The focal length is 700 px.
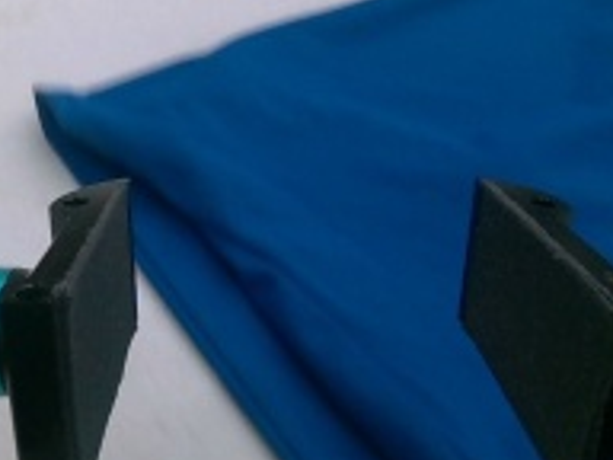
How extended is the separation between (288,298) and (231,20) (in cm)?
14.0

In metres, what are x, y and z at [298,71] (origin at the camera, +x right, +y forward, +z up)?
(-0.004, 0.262, 0.060)

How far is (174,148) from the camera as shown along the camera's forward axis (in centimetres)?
21.3

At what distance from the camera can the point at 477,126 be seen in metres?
0.264

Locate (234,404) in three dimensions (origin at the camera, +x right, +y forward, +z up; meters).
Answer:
(-0.019, 0.178, -0.045)

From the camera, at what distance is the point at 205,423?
0.173 metres

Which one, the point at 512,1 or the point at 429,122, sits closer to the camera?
the point at 429,122

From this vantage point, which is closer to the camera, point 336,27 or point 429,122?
point 429,122

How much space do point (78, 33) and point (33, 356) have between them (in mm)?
214

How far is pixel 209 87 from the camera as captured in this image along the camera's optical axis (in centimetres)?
24.5

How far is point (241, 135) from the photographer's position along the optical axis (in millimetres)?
233

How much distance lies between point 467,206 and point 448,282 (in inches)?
1.30

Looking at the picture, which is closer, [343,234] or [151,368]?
[151,368]

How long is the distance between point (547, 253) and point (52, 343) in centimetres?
6.1

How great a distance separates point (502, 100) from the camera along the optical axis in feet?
0.911

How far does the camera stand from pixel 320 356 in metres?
0.182

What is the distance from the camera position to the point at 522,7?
0.323 metres

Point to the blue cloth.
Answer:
[582,145]
